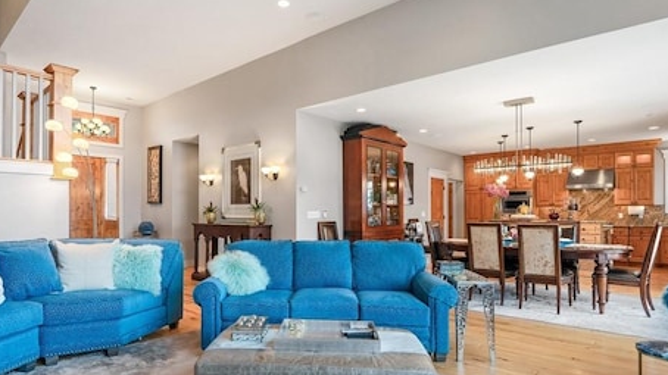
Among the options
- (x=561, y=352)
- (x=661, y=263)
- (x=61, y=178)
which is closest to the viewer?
(x=561, y=352)

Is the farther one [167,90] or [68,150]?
[167,90]

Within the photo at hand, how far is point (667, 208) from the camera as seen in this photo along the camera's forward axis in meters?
8.75

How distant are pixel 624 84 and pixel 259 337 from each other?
4912 millimetres

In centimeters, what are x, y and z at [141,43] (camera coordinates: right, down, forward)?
(-254, -189, 541)

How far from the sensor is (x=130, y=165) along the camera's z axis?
7981 mm

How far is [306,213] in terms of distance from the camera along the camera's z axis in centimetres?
590

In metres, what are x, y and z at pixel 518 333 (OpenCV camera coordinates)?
(1.68, 1.34, 3.81)

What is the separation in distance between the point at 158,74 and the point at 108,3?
7.08ft

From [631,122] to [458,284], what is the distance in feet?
18.9

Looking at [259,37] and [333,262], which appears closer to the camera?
[333,262]

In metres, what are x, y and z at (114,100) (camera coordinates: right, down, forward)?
(-4.23, -1.65, 7.78)

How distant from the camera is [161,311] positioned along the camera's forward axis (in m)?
3.55

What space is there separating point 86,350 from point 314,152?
3.91 meters

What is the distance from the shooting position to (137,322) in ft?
10.7

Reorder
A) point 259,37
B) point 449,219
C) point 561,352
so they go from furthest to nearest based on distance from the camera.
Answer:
1. point 449,219
2. point 259,37
3. point 561,352

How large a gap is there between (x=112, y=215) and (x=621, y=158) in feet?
34.4

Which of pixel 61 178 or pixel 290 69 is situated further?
pixel 290 69

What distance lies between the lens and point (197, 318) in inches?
165

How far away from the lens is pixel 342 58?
5245mm

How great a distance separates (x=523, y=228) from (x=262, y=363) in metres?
3.77

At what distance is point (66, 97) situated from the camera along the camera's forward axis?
13.9 ft

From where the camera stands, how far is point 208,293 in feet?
10.1
